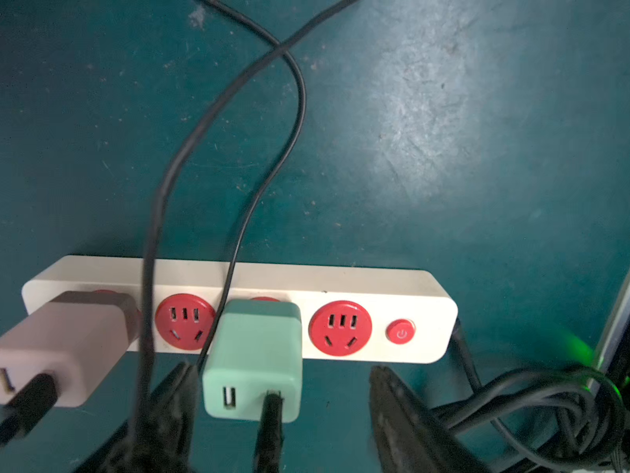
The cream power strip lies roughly 0.07 m from the fingertips.
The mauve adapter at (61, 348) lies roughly 0.09 m from the fingertips.
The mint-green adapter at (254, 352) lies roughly 0.02 m from the fingertips.
